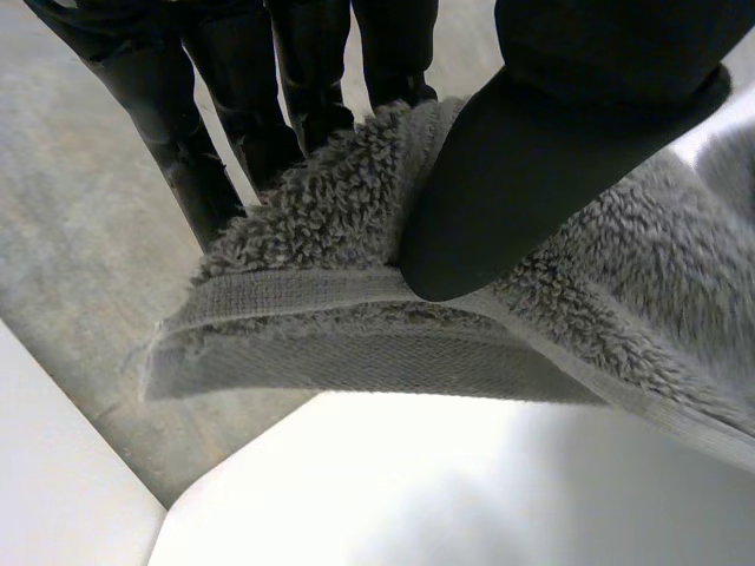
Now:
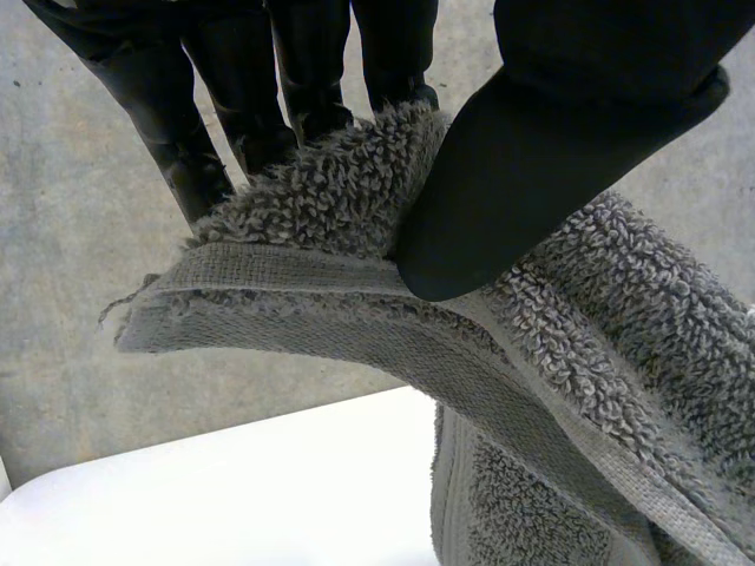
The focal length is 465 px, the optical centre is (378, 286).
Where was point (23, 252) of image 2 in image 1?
[74, 285]
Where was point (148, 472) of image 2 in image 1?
[283, 443]
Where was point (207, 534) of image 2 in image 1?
[370, 461]
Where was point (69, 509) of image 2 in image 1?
[227, 501]
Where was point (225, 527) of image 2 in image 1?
[385, 448]
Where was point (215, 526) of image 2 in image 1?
[374, 452]
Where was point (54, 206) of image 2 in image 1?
[83, 228]
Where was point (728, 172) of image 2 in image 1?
out of view
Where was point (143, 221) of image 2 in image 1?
[170, 208]
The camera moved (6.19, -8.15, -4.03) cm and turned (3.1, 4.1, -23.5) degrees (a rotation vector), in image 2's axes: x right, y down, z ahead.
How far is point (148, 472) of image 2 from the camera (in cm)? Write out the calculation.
Match in image 1: (283, 443)
Lens distortion: small
Corrected for the turn = (283, 443) rotated by (-3.1, -4.1, 23.5) degrees = (184, 414)
Disparity in y = 414 − 472 = -58 px
Pixels from centre = 414 − 286 = 128 px
Depth = (focal length × move down − pixels from centre × move ahead) ÷ disparity = (465 × (-8.15) − 128 × (-4.03)) ÷ (-58) = (-3789.75 − (-515.84)) ÷ (-58) = -3273.91 ÷ (-58) = 56.4 cm
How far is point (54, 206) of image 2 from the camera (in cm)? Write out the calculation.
Match in image 1: (83, 228)
Lens distortion: small
Corrected for the turn = (83, 228) rotated by (-3.1, -4.1, 23.5) degrees = (84, 127)
Disparity in y = 127 − 206 = -79 px
Pixels from centre = 127 − 286 = -159 px
Depth = (focal length × move down − pixels from centre × move ahead) ÷ disparity = (465 × (-8.15) − (-159) × (-4.03)) ÷ (-79) = (-3789.75 − 640.77) ÷ (-79) = -4430.52 ÷ (-79) = 56.1 cm
